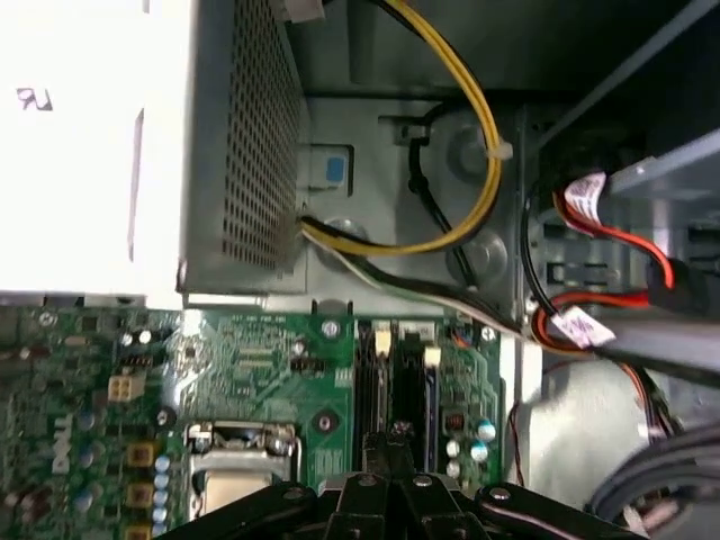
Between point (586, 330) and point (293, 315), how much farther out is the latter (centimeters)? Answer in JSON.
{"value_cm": 8}
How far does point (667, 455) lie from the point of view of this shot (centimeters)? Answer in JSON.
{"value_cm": 15}
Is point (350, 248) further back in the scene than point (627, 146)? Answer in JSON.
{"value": true}
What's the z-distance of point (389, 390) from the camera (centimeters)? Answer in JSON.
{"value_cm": 20}
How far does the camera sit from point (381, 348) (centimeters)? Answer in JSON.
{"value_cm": 19}
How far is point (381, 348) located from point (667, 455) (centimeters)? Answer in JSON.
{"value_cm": 11}
